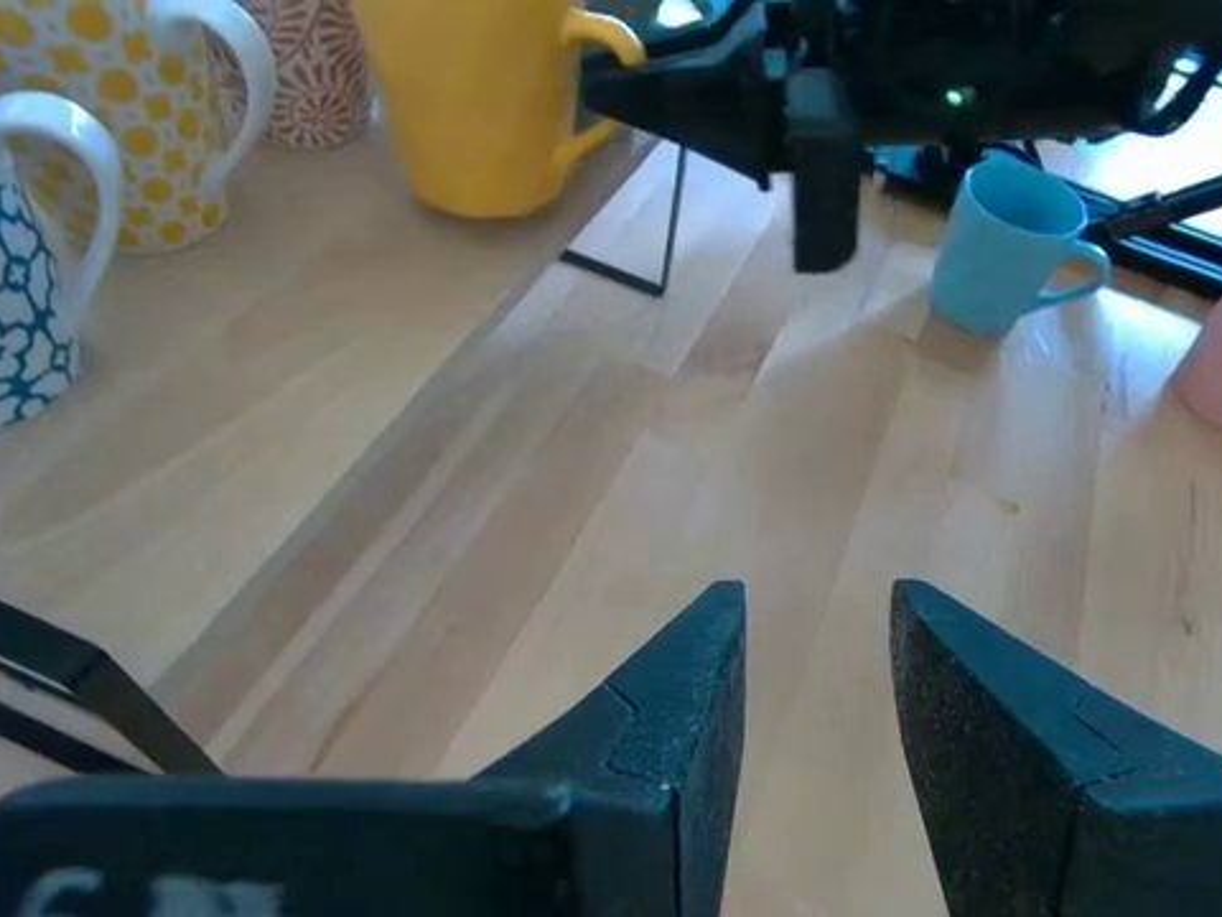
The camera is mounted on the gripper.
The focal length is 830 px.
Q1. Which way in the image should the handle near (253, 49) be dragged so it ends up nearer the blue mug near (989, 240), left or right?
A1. Right

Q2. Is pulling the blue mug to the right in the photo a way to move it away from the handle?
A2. Yes

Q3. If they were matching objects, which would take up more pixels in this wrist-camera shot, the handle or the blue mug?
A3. The handle

